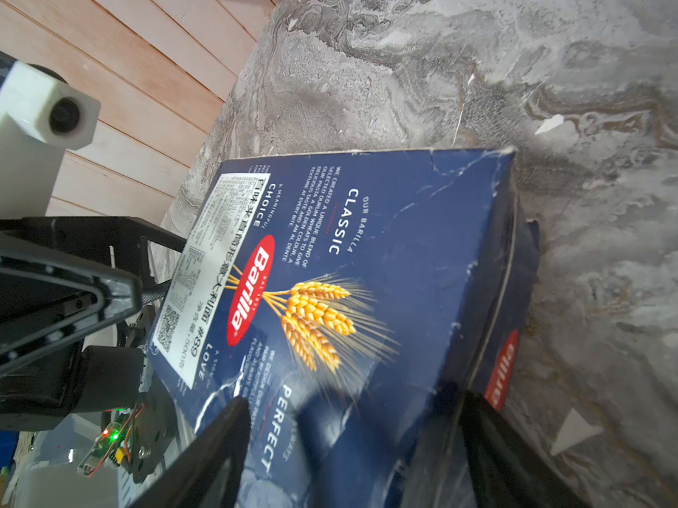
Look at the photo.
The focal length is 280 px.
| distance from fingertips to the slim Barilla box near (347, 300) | 3.5cm. |
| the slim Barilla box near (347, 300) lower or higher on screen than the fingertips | Higher. |
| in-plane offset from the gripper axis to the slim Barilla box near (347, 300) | 0.4cm left, then 2.6cm up. |
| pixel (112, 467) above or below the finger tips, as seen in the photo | Below. |
